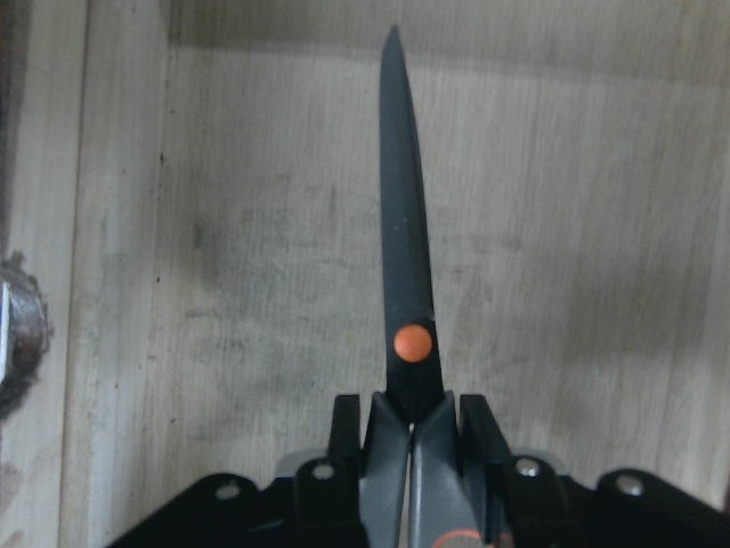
The depth of the surface at [436, 198] is 18.9 cm.
In camera coordinates, the surface at [38, 31] has a depth of 13.4 cm.
Given the surface at [183, 387] and the surface at [63, 71], the farther one from the lens is the surface at [183, 387].
Of the pair the surface at [73, 166] and the surface at [286, 316], the one farther out is the surface at [286, 316].
The z-distance from the camera to the surface at [181, 69] is 18.5 cm.
